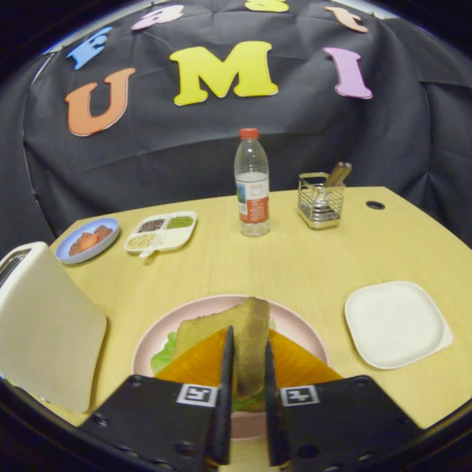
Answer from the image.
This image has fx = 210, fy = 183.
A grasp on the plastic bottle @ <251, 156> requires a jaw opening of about 5.8 cm.
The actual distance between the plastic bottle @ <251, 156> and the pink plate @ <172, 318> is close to 30.9 cm.
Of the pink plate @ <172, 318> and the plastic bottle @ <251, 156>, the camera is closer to the pink plate.
